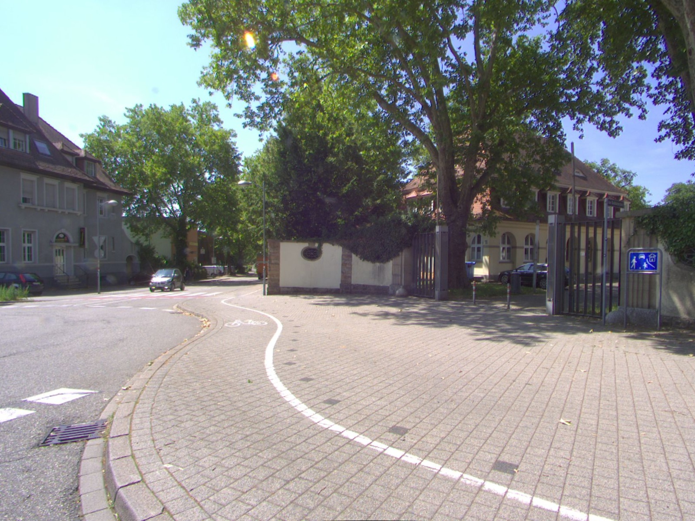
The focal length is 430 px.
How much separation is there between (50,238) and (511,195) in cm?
3277

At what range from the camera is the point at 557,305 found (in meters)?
12.9

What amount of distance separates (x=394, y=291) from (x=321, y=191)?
265 inches

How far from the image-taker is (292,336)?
894 centimetres

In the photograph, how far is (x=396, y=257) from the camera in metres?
19.7

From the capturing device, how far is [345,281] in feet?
72.1

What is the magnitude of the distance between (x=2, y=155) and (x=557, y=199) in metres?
38.5

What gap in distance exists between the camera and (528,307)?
1548 centimetres

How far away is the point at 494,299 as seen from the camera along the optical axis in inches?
728

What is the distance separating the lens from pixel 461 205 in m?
20.7

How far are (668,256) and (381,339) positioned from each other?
750 centimetres

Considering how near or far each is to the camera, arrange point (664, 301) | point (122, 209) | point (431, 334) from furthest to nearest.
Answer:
point (122, 209) > point (664, 301) > point (431, 334)

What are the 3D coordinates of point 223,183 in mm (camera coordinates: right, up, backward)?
(-13014, 7790, -45713)

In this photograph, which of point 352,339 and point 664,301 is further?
point 664,301

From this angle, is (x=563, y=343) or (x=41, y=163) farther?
(x=41, y=163)

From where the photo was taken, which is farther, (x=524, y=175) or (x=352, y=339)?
(x=524, y=175)

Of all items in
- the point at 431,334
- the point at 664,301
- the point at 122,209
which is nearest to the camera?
the point at 431,334

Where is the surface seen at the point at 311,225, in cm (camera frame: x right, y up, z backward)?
(-203, 189, -2458)

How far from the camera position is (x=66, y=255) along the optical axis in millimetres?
34747

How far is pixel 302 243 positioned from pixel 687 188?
158 ft

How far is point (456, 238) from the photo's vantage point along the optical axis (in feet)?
69.0

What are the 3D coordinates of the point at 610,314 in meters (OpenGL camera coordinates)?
(7.40, -1.47, -11.61)

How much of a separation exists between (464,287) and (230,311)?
12.2m
